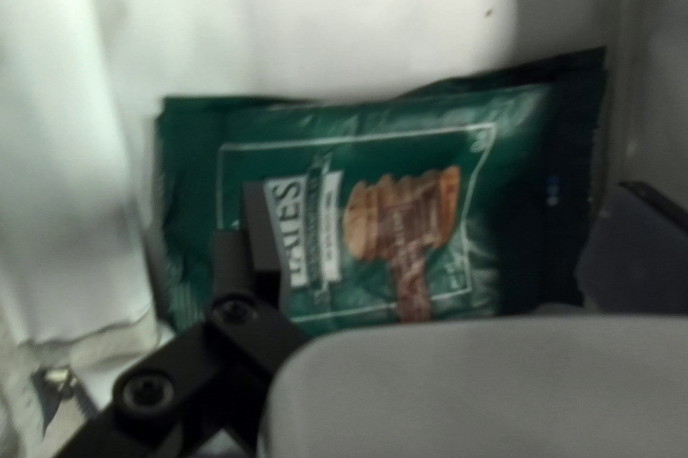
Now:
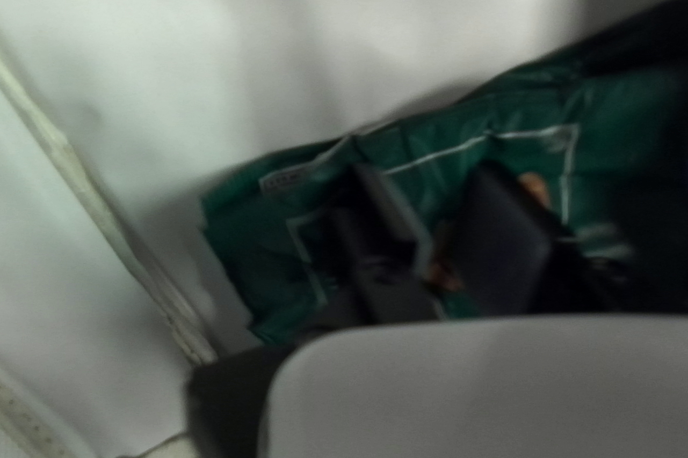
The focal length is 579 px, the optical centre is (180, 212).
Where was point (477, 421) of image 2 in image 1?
on the gripper
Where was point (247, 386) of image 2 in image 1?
on the gripper
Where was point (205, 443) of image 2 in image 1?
on the gripper
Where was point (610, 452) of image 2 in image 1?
on the gripper
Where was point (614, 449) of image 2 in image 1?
on the gripper
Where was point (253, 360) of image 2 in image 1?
on the gripper
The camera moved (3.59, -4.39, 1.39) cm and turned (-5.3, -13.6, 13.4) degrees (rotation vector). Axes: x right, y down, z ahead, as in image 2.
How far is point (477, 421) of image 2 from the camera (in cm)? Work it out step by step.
Match in image 1: it moves with the camera, so can't triangulate
Depth by eye ≈ 6.7 cm
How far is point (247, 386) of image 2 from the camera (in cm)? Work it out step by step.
Match in image 1: it moves with the camera, so can't triangulate
Depth by eye ≈ 9.9 cm
